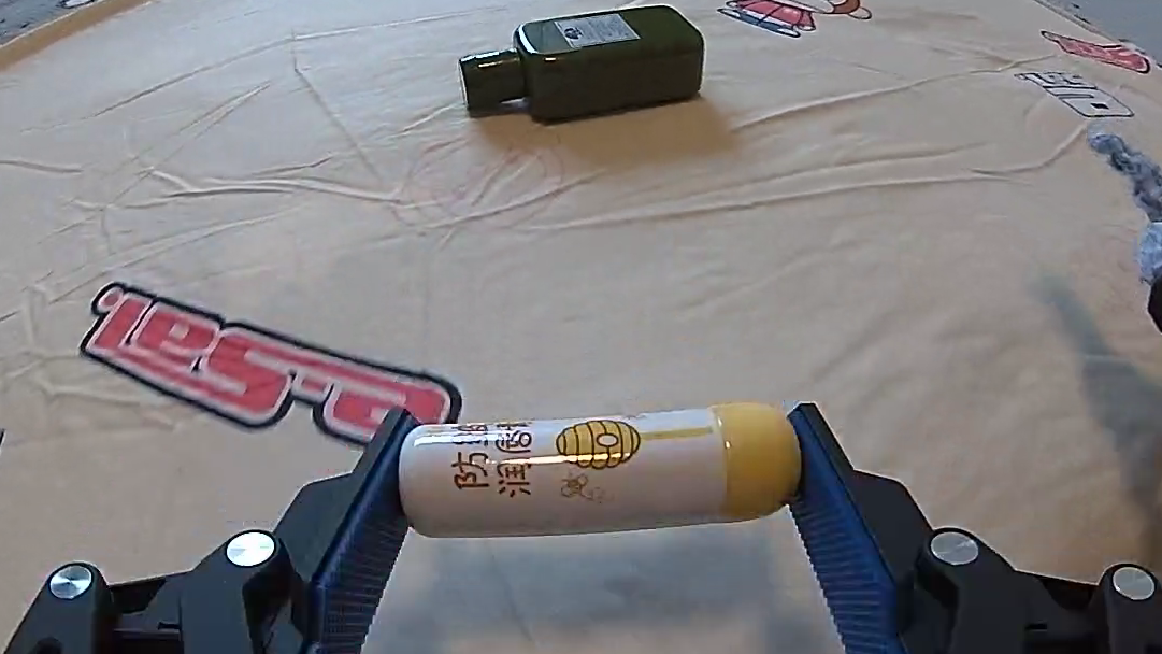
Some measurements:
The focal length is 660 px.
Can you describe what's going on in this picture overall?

A gripper with two jaws is holding a small tube with a rounded cap by its ends. Beneath it is a wrinkled cloth printed with cartoon designs and lettering. Farther back, a bottle lies on its side on the cloth.

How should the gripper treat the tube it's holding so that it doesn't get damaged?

Keep a gentle, steady grip on both ends and avoid squeezing hard.

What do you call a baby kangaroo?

A joey

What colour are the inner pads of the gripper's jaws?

Dark blue

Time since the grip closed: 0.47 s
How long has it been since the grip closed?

0.47 s

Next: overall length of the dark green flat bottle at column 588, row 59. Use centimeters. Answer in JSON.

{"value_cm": 10.6}

